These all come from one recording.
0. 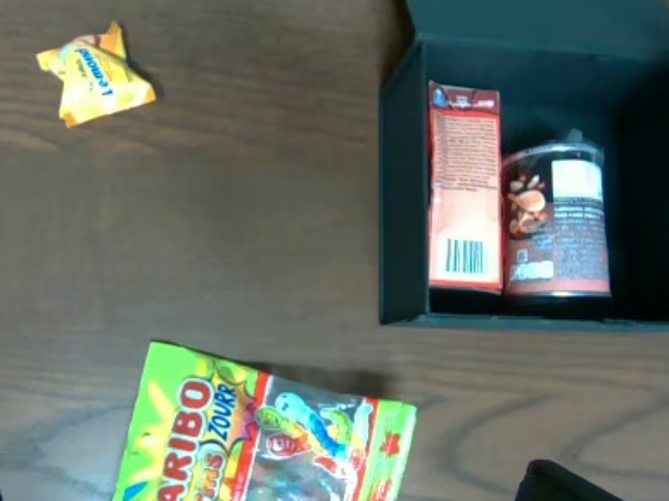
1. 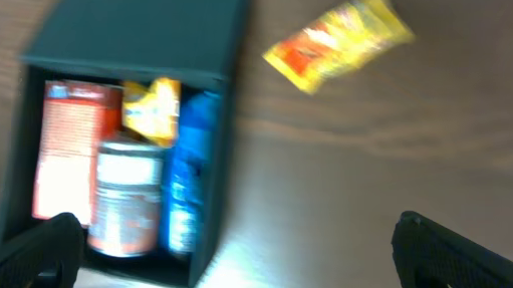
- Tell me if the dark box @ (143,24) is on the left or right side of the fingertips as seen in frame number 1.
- left
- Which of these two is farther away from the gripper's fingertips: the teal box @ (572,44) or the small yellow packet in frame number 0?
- the teal box
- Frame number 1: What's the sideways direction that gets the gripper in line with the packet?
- right
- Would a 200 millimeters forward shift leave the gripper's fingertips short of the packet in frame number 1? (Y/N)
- Y
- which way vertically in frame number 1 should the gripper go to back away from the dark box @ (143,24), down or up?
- down
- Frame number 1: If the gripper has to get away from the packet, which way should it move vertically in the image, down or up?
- down
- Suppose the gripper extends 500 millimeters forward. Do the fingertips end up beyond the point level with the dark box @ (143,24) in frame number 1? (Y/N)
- Y
